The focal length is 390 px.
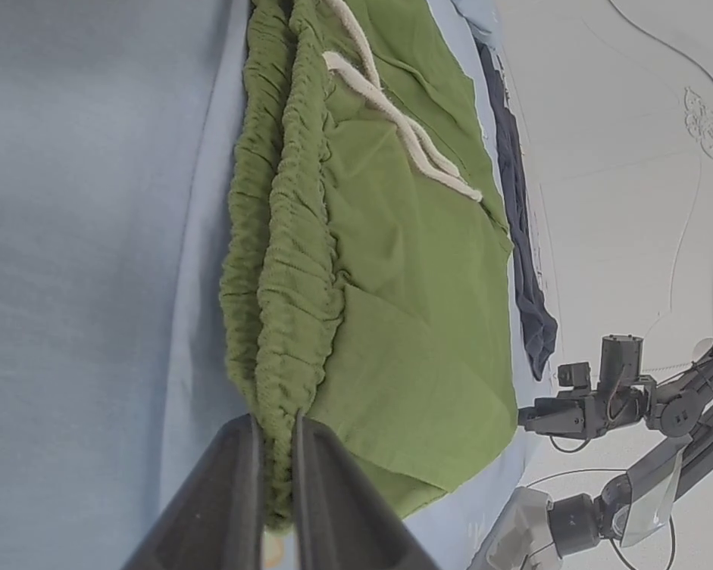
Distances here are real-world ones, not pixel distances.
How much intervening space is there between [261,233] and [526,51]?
4.706ft

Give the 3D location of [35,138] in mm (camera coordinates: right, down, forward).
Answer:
(-75, -33, 68)

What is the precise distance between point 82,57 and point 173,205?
0.165 feet

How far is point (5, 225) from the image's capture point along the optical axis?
0.063m

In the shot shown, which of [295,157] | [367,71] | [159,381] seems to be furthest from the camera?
[367,71]

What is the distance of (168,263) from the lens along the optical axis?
0.101 metres

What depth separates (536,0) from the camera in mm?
1150

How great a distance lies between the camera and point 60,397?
0.073 meters

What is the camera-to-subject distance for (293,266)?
11.1 cm

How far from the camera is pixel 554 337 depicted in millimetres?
816

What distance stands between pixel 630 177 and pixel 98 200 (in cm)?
124.2

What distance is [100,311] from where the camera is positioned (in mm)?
83

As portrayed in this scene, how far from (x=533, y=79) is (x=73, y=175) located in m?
1.399

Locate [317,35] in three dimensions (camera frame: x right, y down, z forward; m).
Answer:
(-0.013, -0.101, 0.140)

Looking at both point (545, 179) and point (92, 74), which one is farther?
point (545, 179)

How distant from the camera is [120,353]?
0.087m

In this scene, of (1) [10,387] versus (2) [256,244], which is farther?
(2) [256,244]

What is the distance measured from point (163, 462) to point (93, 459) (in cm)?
2.0

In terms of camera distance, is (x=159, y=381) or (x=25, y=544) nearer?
(x=25, y=544)

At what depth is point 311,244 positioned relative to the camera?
11.7cm

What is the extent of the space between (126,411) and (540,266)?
115.1 centimetres

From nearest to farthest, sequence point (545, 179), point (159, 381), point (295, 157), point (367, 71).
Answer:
point (159, 381) → point (295, 157) → point (367, 71) → point (545, 179)

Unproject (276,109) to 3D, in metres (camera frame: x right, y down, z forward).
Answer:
(-0.027, -0.062, 0.127)
